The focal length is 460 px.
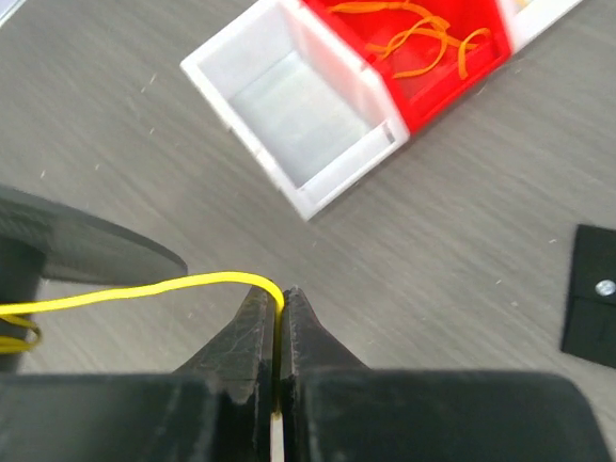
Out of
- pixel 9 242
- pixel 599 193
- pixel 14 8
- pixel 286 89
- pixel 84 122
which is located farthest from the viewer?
pixel 14 8

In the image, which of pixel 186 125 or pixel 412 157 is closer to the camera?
pixel 412 157

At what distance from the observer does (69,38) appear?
1.838ft

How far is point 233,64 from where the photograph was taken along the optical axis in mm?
454

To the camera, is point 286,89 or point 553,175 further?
point 286,89

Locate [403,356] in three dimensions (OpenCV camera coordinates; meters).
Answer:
(0.081, 0.108, 0.397)

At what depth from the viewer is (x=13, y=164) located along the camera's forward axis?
1.719 feet

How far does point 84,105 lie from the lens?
0.529 meters

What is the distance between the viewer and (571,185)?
411mm

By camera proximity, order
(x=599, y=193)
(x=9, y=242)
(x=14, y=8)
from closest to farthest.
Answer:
(x=9, y=242) < (x=599, y=193) < (x=14, y=8)

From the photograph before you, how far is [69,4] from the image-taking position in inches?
22.68

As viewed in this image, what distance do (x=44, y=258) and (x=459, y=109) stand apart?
0.391 m

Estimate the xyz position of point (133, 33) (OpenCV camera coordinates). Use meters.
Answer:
(-0.208, -0.236, 0.544)

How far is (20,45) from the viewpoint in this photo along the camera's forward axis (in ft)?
1.882

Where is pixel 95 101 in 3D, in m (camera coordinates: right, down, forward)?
(-0.247, -0.150, 0.527)

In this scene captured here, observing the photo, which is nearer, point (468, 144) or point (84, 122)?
point (468, 144)

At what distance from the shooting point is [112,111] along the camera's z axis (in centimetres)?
52.0

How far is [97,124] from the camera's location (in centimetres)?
51.8

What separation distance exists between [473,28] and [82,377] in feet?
1.550

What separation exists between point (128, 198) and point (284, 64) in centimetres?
21.9

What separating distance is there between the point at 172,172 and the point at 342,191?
18.8 centimetres

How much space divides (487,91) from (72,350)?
1.574 ft

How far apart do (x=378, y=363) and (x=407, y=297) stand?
2.47 inches
